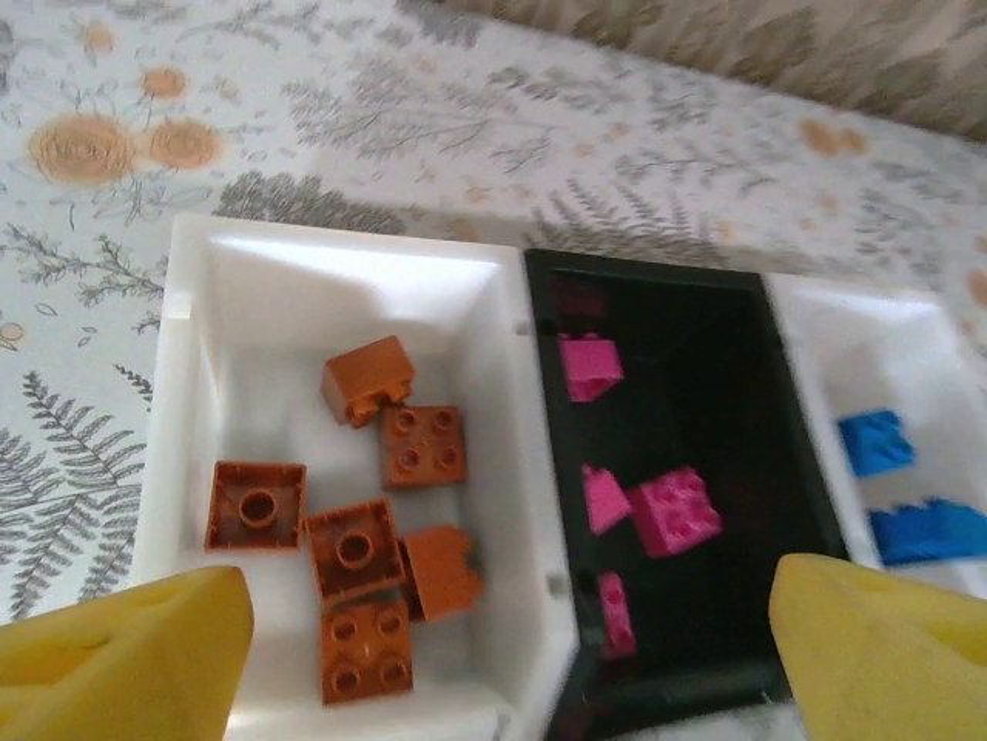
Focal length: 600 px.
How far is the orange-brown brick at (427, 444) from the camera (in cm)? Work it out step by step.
True size ≈ 3.4 cm
Edges: (382, 450), (463, 441)
Size in pixels = √((463 − 382)² + (450 − 441)²) = 81 px
Distance from the camera = focal length × true size / size in pixels = 600 × 3.4 / 81 = 25.2 cm
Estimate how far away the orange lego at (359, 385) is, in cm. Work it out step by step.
True size ≈ 3.9 cm
Edges: (326, 402), (409, 361)
Size in pixels = √((409 − 326)² + (402 − 361)²) = 93 px
Distance from the camera = focal length × true size / size in pixels = 600 × 3.9 / 93 = 25.2 cm
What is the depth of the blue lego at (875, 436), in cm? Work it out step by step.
True size ≈ 3.1 cm
Edges: (867, 412), (887, 471)
Size in pixels = √((887 − 867)² + (471 − 412)²) = 62 px
Distance from the camera = focal length × true size / size in pixels = 600 × 3.1 / 62 = 30.0 cm
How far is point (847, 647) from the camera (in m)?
0.075
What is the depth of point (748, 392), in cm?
26.7
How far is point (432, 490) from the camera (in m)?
0.261
